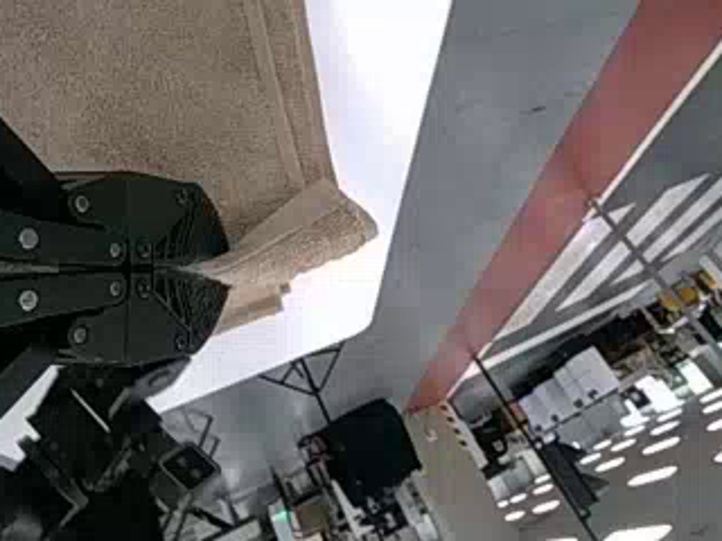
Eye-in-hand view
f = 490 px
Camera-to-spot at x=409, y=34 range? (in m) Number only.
0.43
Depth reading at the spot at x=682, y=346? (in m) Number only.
9.17
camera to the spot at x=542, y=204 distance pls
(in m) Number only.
2.99
